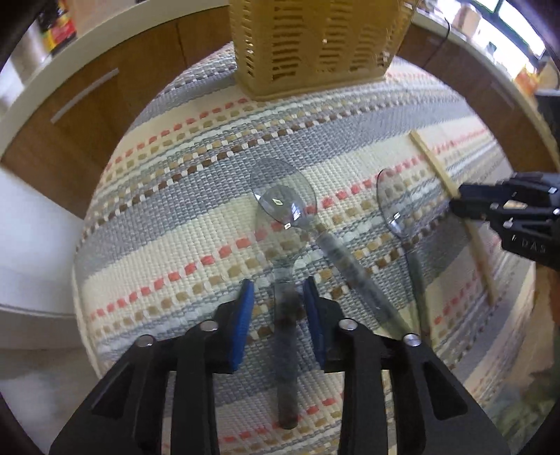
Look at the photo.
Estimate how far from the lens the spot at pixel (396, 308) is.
5.1in.

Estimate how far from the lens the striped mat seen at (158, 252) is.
5.2in.

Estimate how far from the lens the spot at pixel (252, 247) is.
5.3in.

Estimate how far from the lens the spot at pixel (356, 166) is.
6.2in.

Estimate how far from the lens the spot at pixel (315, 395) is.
4.4in.

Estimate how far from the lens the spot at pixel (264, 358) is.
4.6in.

